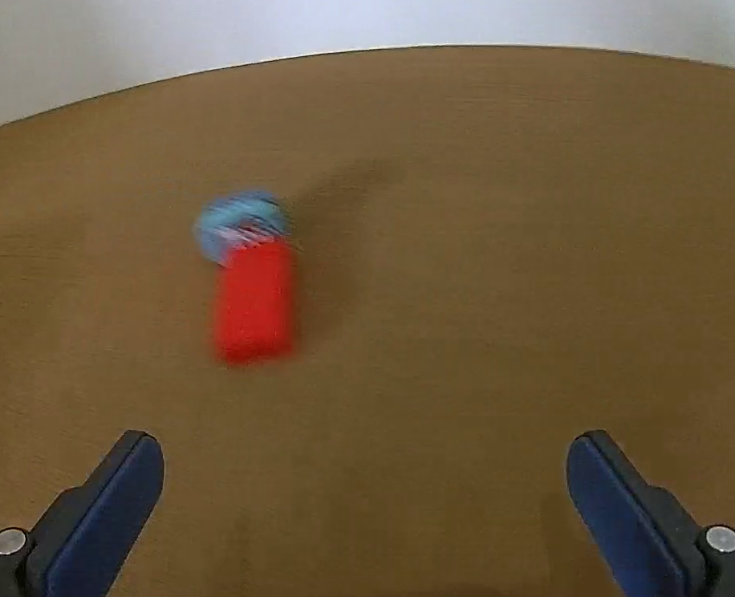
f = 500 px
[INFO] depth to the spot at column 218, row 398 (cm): 18.4
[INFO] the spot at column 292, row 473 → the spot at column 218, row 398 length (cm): 4.6
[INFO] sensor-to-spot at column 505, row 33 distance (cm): 40.5
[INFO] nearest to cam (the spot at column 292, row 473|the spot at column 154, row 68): spot at column 292, row 473
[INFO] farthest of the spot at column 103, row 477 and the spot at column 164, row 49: spot at column 164, row 49
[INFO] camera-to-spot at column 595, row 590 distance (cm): 11.5
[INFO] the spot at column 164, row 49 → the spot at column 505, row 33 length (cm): 37.2
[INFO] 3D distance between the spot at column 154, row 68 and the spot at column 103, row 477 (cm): 55.6
